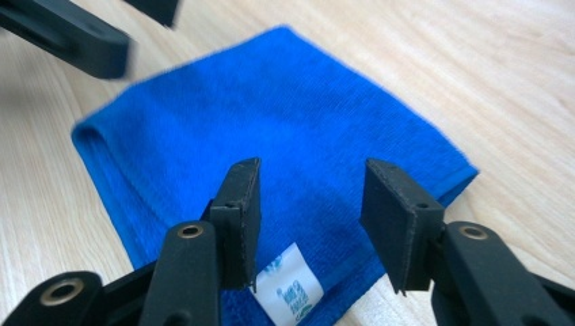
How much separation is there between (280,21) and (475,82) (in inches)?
5.88

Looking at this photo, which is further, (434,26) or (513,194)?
(434,26)

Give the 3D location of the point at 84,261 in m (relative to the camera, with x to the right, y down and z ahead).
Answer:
(-0.095, 0.047, 0.138)

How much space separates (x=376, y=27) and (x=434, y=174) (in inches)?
5.79

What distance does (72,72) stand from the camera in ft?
0.690

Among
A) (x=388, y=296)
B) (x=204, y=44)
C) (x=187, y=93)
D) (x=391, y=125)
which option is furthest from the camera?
(x=204, y=44)

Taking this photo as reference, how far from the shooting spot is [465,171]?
133 millimetres

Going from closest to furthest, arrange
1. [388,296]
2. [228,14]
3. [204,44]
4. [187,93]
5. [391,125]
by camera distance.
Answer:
[388,296]
[391,125]
[187,93]
[204,44]
[228,14]

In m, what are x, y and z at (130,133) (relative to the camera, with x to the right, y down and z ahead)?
(-0.083, -0.015, 0.156)

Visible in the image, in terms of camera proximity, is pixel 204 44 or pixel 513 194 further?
pixel 204 44

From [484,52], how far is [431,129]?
113 millimetres

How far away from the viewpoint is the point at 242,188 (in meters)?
0.081

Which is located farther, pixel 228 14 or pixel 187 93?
pixel 228 14

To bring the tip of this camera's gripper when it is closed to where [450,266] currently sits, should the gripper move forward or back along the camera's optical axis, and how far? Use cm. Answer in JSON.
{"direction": "back", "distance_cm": 5.3}

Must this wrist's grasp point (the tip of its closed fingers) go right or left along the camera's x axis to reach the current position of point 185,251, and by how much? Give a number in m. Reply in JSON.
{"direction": "left", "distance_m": 0.030}

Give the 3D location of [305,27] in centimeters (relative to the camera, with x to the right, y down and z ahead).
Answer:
(1.5, -10.5, 22.9)

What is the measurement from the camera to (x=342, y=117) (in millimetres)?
158

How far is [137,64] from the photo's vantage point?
0.213 m

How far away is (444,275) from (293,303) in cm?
6.4

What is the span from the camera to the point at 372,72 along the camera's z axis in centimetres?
20.0

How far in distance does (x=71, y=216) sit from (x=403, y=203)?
6.35 inches

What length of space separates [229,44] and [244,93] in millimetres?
72

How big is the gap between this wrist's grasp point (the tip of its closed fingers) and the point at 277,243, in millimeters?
28

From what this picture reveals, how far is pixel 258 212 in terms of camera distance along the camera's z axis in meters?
0.091

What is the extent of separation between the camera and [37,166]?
168mm

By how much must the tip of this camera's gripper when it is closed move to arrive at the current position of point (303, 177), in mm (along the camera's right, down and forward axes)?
(-1, 0, 25)

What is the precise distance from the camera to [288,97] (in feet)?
0.550
